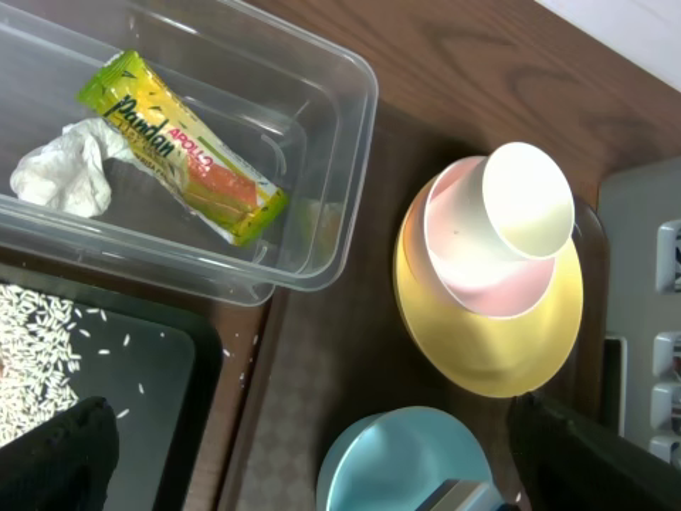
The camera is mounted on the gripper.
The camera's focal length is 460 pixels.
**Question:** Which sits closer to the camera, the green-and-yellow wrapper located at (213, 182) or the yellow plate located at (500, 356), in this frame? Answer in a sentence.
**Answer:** Depth-wise, of the green-and-yellow wrapper located at (213, 182) and the yellow plate located at (500, 356), the nearer is the green-and-yellow wrapper.

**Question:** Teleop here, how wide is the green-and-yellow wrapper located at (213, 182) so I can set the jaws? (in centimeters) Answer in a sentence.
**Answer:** The green-and-yellow wrapper located at (213, 182) has a width of 4.4 centimeters.

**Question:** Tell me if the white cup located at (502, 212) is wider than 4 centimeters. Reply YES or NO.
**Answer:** YES

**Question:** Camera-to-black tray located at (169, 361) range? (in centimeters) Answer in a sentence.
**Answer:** The black tray located at (169, 361) lies at roughly 28.8 centimeters from the camera.

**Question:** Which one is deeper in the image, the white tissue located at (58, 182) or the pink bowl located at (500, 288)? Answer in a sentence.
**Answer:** Seen from the camera, of the pink bowl located at (500, 288) and the white tissue located at (58, 182) the further one is the pink bowl.

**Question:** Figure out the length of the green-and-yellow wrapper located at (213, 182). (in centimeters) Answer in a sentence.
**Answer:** Judging from the image, the green-and-yellow wrapper located at (213, 182) is about 13.2 centimeters long.

